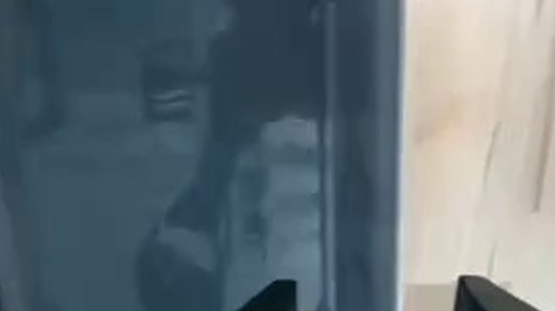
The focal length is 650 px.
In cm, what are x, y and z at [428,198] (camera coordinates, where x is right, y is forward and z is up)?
(6.1, 26.0, -1.8)

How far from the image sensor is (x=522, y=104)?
0.25m

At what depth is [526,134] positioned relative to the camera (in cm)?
25.4

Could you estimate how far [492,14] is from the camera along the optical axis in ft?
0.79

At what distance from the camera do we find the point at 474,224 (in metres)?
0.26

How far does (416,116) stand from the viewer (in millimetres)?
250

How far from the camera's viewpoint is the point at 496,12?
24.0 centimetres

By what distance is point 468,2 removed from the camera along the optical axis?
0.24 metres

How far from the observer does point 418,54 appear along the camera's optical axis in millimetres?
244

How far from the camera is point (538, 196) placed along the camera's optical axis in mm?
261
